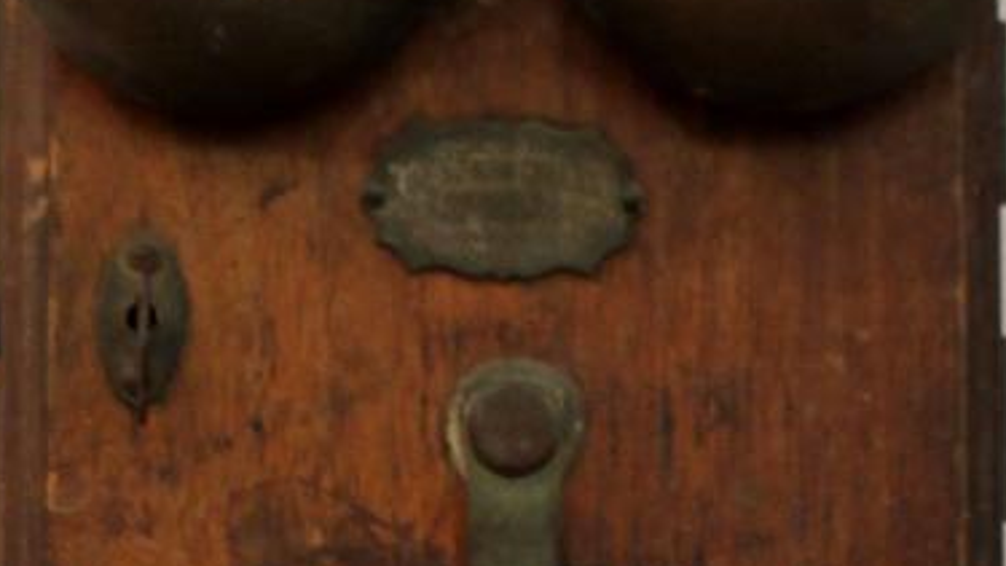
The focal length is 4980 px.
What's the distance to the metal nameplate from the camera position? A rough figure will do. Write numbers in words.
Seven hundred five millimetres.
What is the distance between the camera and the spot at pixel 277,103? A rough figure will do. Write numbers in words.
Seven hundred one millimetres.
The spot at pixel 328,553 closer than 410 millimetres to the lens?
No.
